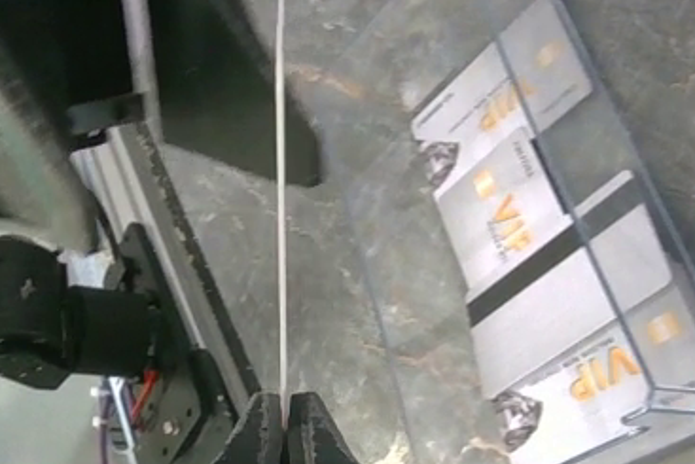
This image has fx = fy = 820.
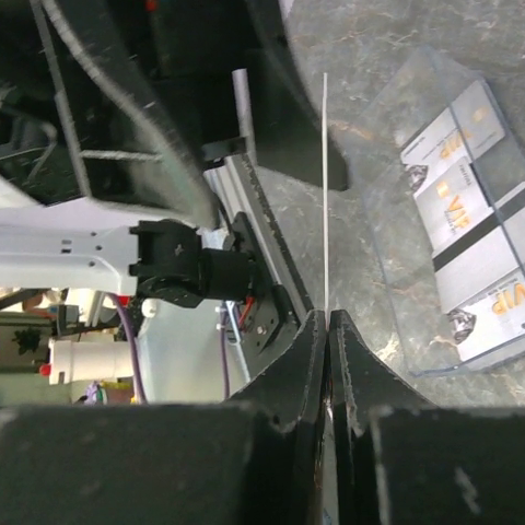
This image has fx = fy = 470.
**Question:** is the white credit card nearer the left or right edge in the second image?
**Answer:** Right.

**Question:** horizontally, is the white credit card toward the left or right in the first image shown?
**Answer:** Right.

